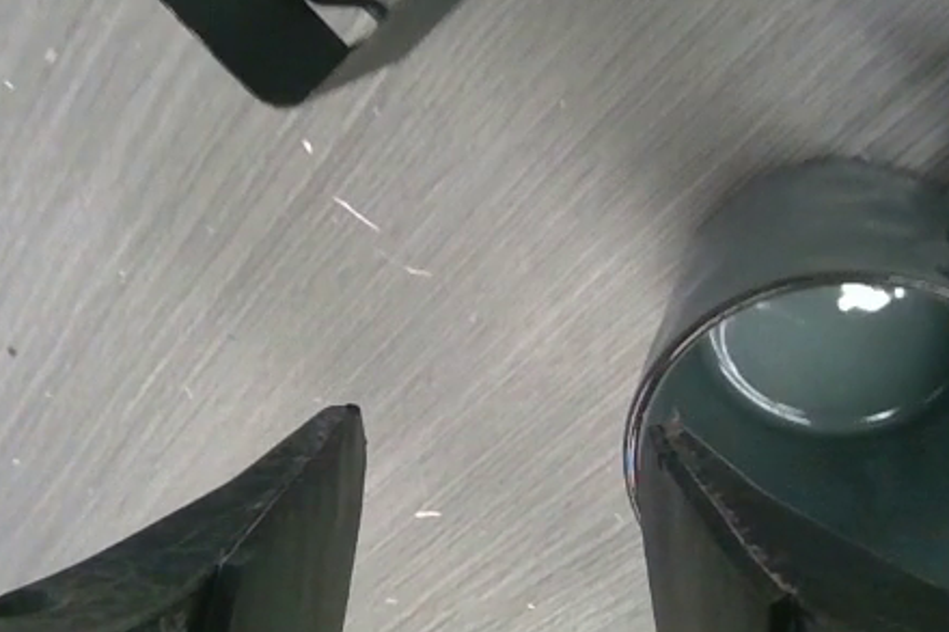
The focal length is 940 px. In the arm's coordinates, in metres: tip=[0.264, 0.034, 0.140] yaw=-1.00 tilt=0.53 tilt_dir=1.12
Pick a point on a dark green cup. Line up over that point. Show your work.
Dark green cup: at (855, 367)
Where the gripper would land: (642, 203)
Offset right in the image ~ 0.065 m
Offset up in the image ~ -0.044 m
Image right, in the arm's axes = (cos(yaw), sin(yaw)) = (cos(-1.00), sin(-1.00)) = (0.540, -0.841)
Image up, in the arm's axes = (-sin(yaw), cos(yaw)) = (0.841, 0.540)
Move = offset right * image right + offset up * image up = 0.065 * (0.540, -0.841) + (-0.044) * (0.841, 0.540) = (-0.002, -0.078) m
Target = tip + move = (0.264, 0.034) + (-0.002, -0.078) = (0.262, -0.044) m
Length of the move = sqrt((-0.002)**2 + (-0.078)**2) = 0.078 m
Lined up already (within 0.02 m)? 0.078 >= 0.02, so no
